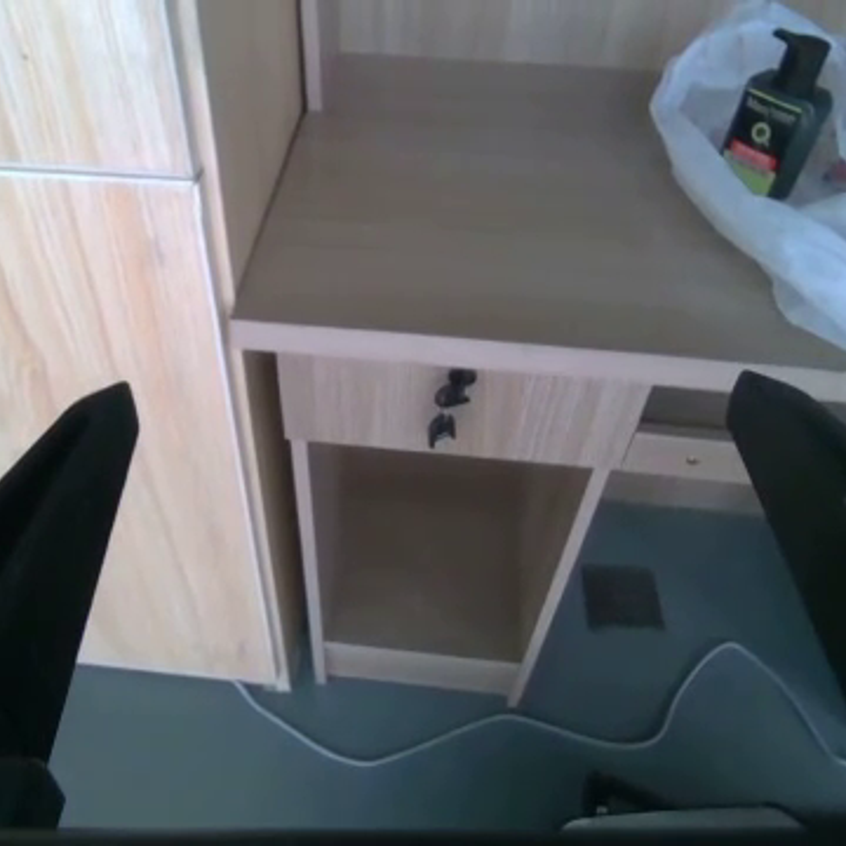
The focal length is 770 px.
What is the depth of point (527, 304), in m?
0.585
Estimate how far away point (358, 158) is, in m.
0.709
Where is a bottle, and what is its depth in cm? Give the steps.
Pixel: (783, 113)
Endpoints: (744, 95), (818, 129)
Apparent span = sqrt((818 - 744)^2 + (129 - 95)^2) = 81 px
Real span: about 6.4 cm
Distance = focal length * real span / apparent span = 770 * 6.4 / 81 = 60.8 cm
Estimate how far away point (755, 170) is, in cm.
64.6
